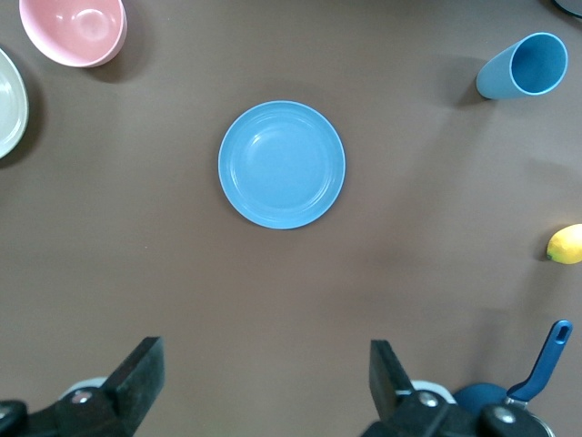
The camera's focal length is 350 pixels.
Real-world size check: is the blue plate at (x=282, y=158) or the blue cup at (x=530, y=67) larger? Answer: the blue plate
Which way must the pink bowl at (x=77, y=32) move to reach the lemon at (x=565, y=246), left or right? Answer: right
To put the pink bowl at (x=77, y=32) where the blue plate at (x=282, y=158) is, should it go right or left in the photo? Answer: right
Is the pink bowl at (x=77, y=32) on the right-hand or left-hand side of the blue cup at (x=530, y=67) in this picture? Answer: left
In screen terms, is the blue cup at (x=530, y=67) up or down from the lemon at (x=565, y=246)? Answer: up
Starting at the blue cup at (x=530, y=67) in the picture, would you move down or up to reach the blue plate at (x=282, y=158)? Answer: down
